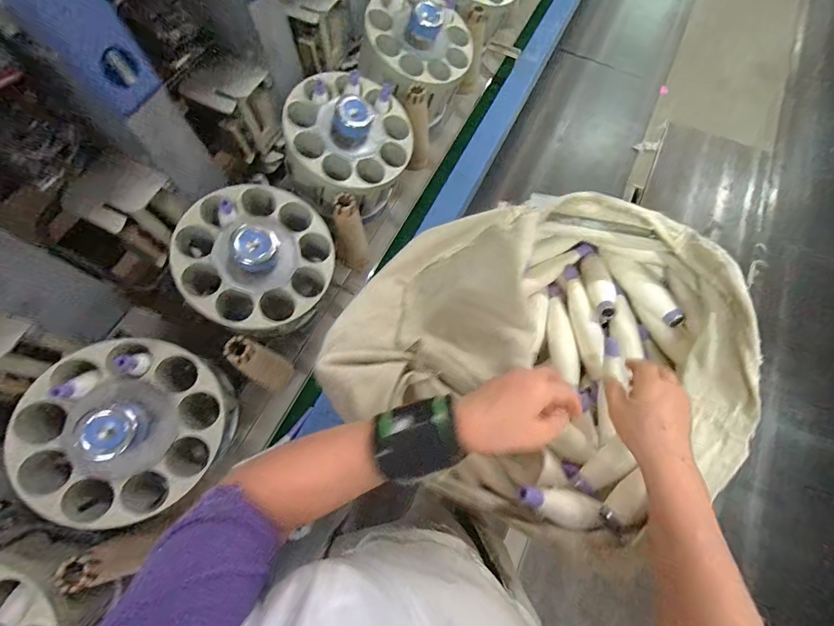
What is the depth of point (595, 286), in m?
0.555
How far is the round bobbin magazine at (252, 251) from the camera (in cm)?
59.5
